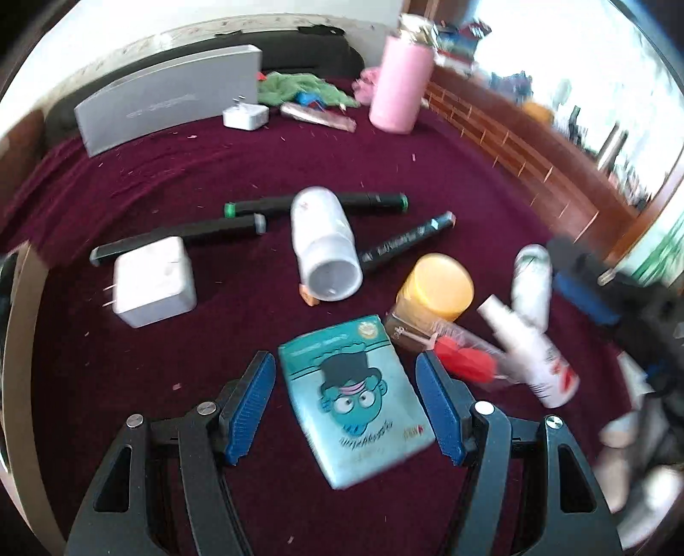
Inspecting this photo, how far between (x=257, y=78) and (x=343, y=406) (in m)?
0.382

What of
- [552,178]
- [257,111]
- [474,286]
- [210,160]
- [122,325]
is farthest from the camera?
[552,178]

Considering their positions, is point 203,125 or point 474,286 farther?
point 203,125

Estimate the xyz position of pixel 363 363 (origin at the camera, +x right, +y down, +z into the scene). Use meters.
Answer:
(0.009, 0.034, 0.117)

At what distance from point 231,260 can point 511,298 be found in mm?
215

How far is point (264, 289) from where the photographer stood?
6.05 inches

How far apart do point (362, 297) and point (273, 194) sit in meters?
0.116

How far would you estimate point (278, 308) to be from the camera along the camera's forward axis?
0.149 meters

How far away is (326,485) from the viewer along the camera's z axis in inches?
3.97

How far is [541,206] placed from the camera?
0.628 m

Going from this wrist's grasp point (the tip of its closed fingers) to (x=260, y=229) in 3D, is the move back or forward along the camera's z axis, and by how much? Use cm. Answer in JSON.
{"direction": "forward", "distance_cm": 4.1}

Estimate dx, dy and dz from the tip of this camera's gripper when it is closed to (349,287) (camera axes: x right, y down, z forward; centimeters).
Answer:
(0.3, -3.6, 0.2)

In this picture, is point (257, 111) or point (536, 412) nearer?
point (536, 412)

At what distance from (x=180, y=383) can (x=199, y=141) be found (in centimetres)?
27.3

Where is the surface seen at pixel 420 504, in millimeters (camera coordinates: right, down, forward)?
(40, 112, 98)

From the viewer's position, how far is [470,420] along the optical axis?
0.225ft

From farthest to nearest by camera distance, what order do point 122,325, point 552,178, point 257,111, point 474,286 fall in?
point 552,178
point 257,111
point 474,286
point 122,325

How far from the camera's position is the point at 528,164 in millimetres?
615

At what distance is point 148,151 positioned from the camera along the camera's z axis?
0.225 m

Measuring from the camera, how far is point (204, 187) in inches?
7.80

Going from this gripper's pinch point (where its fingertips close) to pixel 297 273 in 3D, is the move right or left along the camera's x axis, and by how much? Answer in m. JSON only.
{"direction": "left", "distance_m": 0.028}

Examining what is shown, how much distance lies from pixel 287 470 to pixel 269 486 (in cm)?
1.2

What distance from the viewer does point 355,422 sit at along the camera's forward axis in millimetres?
103

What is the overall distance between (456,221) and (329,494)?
0.766 feet

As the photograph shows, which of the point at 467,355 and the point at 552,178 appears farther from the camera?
the point at 552,178

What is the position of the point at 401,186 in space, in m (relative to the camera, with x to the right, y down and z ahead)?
(0.057, -0.100, 0.237)

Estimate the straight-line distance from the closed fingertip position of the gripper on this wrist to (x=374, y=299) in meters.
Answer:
0.048
